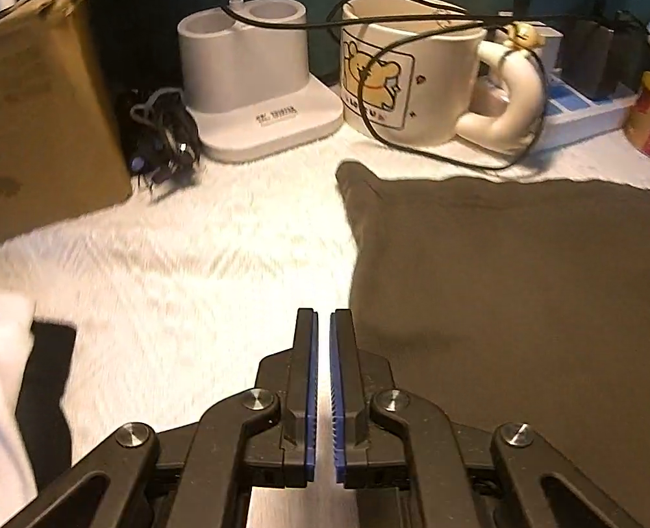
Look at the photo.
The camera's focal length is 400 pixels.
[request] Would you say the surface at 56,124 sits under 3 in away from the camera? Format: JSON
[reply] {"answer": false}
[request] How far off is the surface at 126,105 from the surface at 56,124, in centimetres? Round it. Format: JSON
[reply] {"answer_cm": 9}
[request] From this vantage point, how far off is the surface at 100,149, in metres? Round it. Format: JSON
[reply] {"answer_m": 0.18}
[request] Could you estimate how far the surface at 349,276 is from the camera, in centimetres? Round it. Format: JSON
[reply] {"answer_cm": 19}
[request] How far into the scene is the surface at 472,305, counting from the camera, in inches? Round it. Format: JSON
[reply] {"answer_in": 7}
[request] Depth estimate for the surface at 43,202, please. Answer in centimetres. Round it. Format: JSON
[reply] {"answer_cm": 18}
